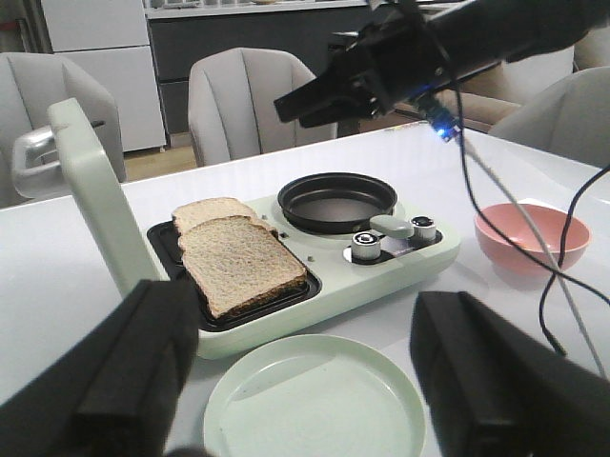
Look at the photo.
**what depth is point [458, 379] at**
Along the camera's viewing axis, point [458, 379] is 8.2 centimetres out.

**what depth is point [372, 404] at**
Seen from the camera, point [372, 404] lies at a depth of 41.8 centimetres.

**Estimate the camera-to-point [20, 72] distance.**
The distance between the lens and point [20, 72] is 154.0 centimetres.

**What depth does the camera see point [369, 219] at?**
The range from the camera to point [369, 219] is 58.6 centimetres.

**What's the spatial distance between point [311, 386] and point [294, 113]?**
The distance from point [311, 386] to point [294, 113] is 25.2 centimetres.

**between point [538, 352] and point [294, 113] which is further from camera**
From the camera's viewpoint, the farther of point [538, 352] and point [294, 113] is point [294, 113].

